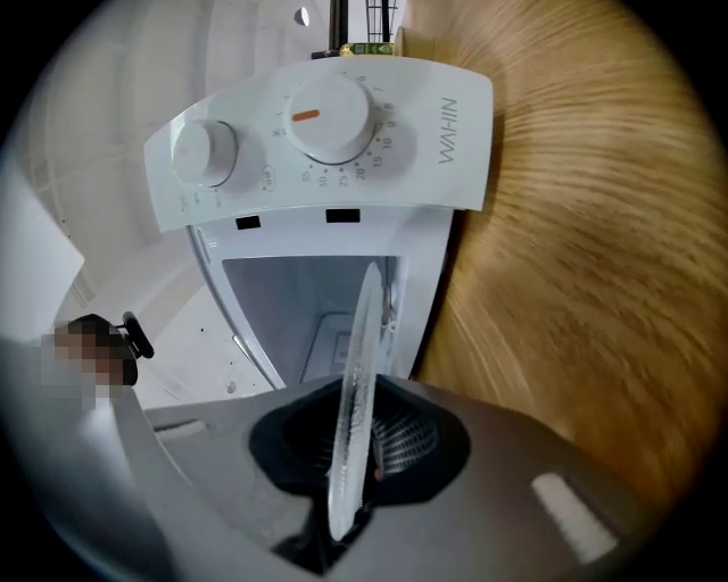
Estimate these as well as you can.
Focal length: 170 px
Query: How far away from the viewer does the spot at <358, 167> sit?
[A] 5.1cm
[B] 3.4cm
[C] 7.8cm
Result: [C]
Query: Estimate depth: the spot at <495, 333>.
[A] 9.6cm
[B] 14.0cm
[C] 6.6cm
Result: [A]
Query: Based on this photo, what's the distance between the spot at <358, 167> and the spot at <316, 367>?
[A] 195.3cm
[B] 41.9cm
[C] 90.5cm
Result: [B]
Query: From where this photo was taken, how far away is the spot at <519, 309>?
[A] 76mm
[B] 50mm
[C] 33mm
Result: [A]
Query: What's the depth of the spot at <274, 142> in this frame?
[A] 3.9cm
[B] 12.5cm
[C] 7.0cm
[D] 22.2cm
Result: [C]
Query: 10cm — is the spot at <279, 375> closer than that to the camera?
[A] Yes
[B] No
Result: [B]
